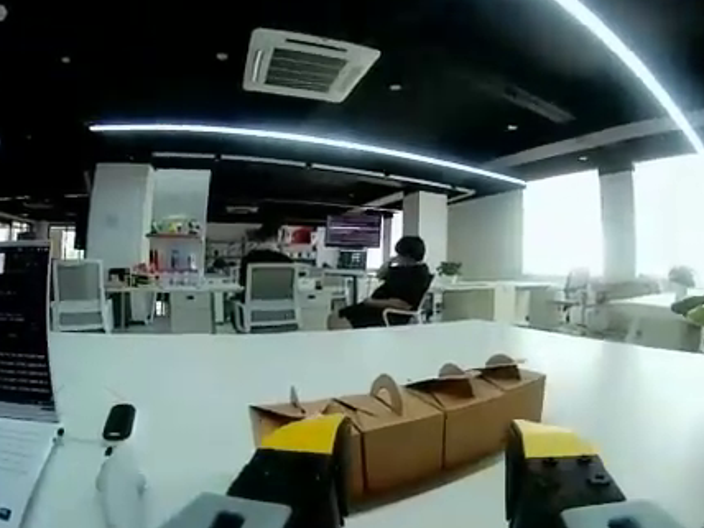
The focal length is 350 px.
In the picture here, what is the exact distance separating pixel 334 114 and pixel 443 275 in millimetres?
2522

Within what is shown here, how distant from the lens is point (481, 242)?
218.52 inches

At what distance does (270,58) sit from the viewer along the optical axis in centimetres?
214.6

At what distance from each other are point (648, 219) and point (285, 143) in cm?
504.9

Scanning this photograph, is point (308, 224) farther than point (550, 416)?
Yes

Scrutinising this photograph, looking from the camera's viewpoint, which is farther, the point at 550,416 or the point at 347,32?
the point at 347,32

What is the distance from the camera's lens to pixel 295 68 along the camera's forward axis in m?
2.293

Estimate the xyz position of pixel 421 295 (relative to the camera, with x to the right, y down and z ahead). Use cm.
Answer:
(53.6, 24.3, 262.7)

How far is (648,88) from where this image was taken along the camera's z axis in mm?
1729

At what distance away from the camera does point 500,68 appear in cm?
248.0

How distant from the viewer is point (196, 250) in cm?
366.3

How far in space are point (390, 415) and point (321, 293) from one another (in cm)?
303.1

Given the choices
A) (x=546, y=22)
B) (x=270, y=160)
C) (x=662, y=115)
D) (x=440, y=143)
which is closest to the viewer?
(x=546, y=22)

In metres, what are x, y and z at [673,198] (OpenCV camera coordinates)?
(3.961, -0.864, 2.887)

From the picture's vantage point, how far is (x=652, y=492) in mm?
194

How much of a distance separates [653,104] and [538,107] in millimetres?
1359

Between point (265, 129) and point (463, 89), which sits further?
point (265, 129)

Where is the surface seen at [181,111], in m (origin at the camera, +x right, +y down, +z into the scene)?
(-1.968, -1.649, 3.257)

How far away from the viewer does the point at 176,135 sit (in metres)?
4.077

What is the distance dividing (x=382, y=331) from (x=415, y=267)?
5.055 ft

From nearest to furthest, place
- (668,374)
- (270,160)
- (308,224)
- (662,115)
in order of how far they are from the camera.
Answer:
1. (668,374)
2. (662,115)
3. (270,160)
4. (308,224)

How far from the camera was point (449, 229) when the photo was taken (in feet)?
20.543

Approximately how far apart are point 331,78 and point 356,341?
2.193 m
